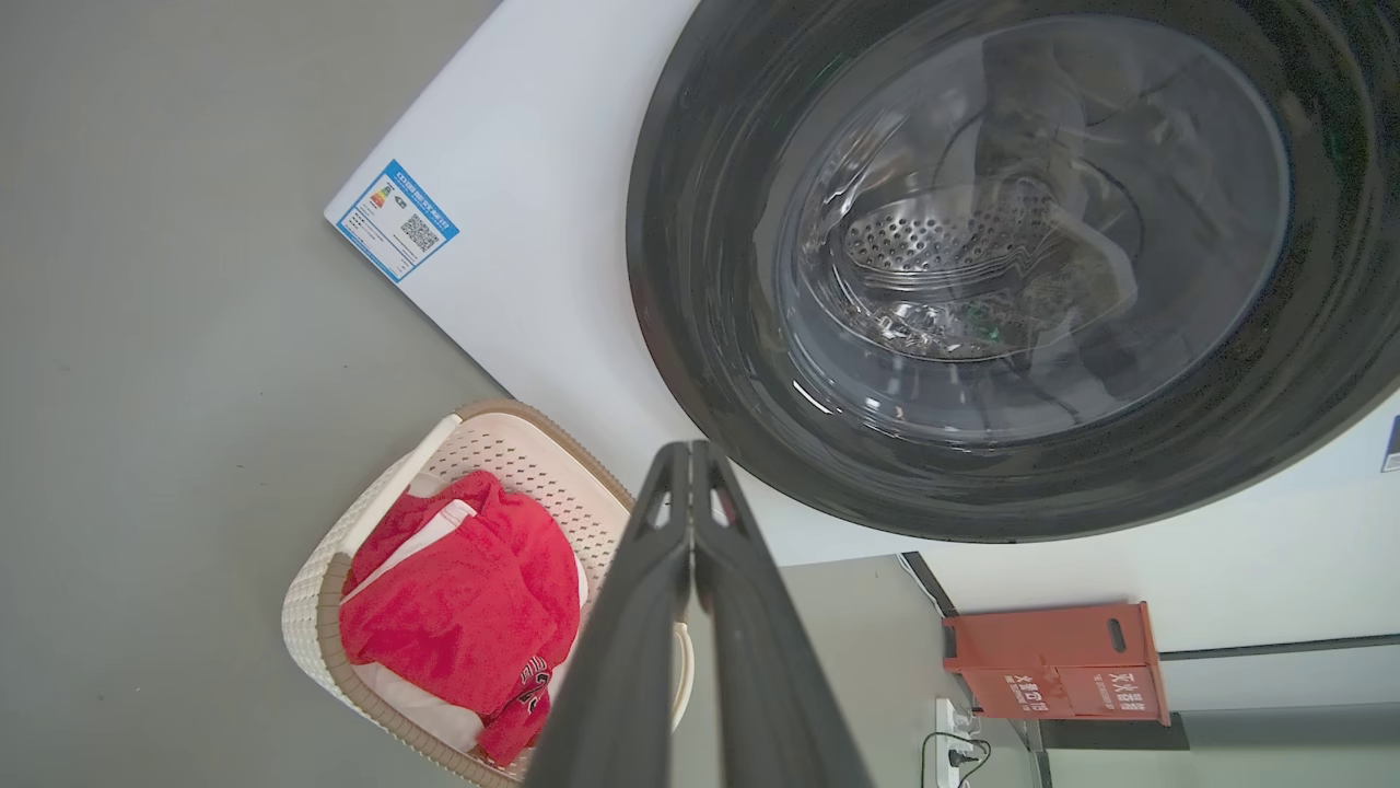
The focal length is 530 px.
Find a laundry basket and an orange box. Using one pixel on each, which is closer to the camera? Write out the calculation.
Laundry basket: at (498, 436), depth ~ 44.5 cm
Orange box: at (1052, 663), depth ~ 120.6 cm
Comparison: 44.5 < 120.6
Closer to the camera: laundry basket
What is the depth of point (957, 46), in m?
0.27
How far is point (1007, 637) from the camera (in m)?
1.28
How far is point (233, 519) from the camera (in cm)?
36.0
